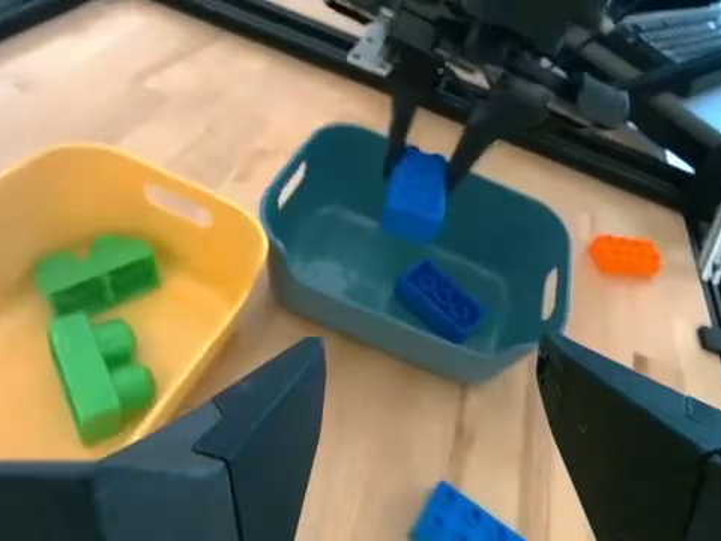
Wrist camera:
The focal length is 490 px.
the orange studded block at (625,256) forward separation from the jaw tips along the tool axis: 14.0 in
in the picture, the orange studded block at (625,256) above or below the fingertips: above
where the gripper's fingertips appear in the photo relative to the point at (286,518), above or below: above
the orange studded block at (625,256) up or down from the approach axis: down
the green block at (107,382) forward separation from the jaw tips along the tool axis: 4.8 in
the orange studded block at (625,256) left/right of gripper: right
